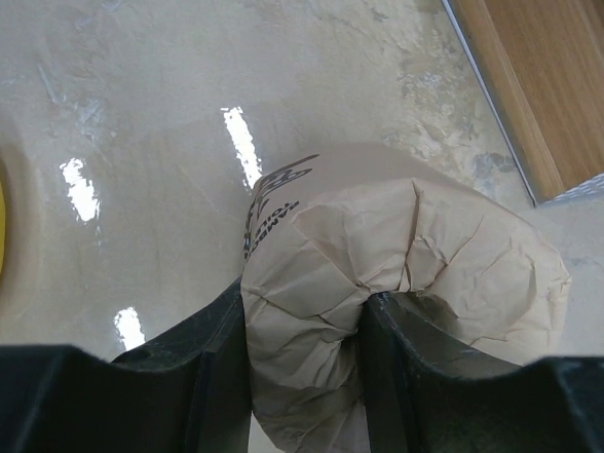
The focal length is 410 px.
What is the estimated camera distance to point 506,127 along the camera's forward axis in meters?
0.287

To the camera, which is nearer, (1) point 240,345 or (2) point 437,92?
(1) point 240,345

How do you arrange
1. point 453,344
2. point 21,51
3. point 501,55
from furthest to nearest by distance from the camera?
point 501,55 → point 21,51 → point 453,344

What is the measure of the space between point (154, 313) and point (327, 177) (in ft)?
0.543

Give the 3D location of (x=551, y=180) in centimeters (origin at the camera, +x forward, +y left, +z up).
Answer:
(28.2, -17.8, 3.3)

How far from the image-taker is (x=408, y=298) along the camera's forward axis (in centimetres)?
12.0

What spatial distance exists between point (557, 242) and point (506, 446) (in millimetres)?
306

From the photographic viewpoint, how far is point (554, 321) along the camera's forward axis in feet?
0.406

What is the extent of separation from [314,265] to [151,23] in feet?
0.728

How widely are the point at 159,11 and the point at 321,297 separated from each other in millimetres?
231

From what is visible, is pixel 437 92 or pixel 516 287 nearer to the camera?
pixel 516 287

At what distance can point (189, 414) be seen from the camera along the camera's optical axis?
6.7 cm

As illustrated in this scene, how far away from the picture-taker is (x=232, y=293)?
0.119 m

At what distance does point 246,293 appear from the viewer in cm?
11.4

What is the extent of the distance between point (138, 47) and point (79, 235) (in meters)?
0.120

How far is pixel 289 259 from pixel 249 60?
0.642 ft

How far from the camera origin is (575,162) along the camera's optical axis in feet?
0.938

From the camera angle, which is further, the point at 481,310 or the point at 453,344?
the point at 481,310

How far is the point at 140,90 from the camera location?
250mm

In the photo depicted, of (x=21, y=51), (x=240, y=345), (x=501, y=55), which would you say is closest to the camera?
(x=240, y=345)

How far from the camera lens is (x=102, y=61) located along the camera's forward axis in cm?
24.7

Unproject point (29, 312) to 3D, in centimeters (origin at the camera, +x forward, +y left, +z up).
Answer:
(23.1, 15.5, -4.9)

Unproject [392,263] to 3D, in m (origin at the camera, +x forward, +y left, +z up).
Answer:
(0.114, -0.026, -0.011)
